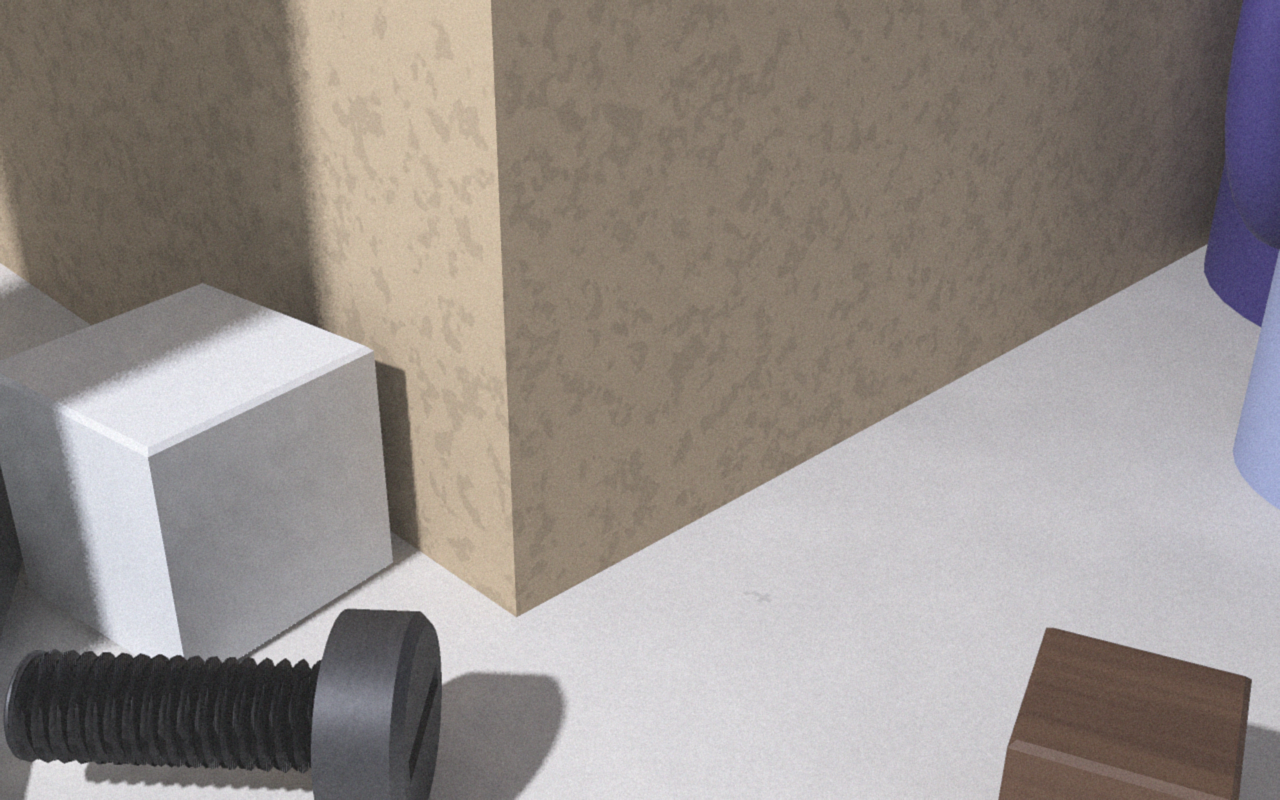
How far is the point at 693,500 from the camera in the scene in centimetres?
20.3

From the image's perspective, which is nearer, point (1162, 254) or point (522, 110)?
point (522, 110)

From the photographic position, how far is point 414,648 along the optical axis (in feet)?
0.473

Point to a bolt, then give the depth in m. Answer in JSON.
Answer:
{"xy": [248, 709], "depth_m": 0.145}

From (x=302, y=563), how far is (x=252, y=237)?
0.052 metres

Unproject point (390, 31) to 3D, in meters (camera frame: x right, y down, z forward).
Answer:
(-0.028, -0.042, 0.162)

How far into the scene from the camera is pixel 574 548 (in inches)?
7.40

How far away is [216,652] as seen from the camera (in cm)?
17.2

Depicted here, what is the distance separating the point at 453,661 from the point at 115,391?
0.170ft

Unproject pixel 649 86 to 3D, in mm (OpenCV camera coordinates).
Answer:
(1, -37, 168)

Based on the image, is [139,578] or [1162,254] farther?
[1162,254]

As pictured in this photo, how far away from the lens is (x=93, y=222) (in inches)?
9.64

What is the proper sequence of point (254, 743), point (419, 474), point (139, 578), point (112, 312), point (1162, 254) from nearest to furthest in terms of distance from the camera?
point (254, 743)
point (139, 578)
point (419, 474)
point (112, 312)
point (1162, 254)

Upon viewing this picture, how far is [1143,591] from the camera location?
191 mm

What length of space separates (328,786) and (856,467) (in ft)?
0.346

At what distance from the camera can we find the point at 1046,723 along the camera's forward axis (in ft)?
0.448

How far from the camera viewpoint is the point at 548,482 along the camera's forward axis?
0.590 feet

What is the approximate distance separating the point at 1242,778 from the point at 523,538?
88mm
